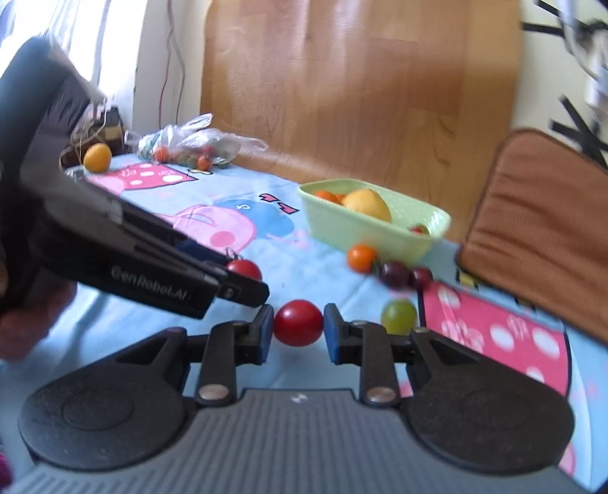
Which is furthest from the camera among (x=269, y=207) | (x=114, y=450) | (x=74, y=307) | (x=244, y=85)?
(x=244, y=85)

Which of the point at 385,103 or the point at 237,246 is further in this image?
the point at 385,103

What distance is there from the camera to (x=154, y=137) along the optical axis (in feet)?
1.831

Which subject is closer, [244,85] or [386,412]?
[386,412]

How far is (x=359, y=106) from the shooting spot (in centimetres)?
46.0

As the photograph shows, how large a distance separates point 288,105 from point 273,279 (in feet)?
1.466

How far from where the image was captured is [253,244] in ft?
0.967

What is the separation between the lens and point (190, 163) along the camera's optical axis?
545mm

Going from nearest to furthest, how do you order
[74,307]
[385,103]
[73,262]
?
[73,262] → [74,307] → [385,103]

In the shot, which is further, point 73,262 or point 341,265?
point 341,265

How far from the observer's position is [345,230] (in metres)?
0.287

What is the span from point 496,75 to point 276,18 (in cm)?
46.4

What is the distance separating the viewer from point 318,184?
36.1cm

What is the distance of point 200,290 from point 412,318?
0.146 metres

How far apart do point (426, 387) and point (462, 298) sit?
0.246 meters

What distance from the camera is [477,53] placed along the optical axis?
0.295 m

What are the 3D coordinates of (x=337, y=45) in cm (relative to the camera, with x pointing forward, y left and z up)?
(43.1, -7.5, 37.6)

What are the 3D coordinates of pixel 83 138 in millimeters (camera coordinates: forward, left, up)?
(609, 628, 313)

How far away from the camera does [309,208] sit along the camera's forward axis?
0.306 metres

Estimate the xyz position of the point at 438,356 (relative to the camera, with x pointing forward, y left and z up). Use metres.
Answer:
(0.075, -0.044, -0.035)

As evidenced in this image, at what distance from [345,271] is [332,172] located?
1.068ft

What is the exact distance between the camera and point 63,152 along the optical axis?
54.5 centimetres

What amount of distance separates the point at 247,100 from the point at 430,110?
420mm
